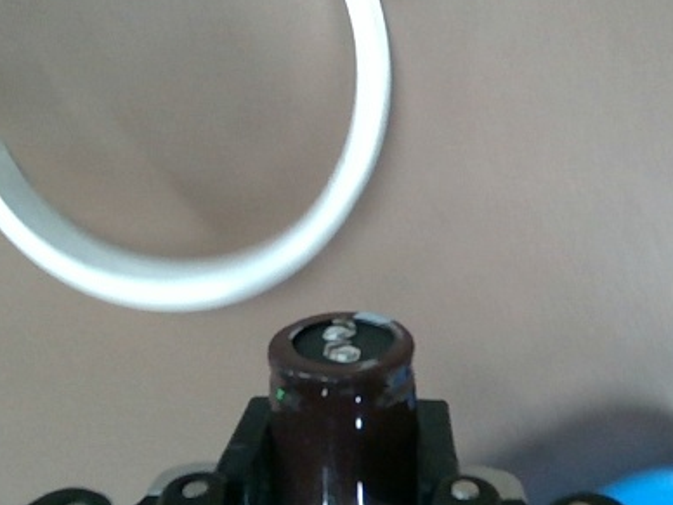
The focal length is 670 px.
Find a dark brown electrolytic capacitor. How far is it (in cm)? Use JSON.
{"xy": [342, 377], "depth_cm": 12.4}
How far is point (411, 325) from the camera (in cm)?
26.2
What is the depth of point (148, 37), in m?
0.248
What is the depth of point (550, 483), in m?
0.271
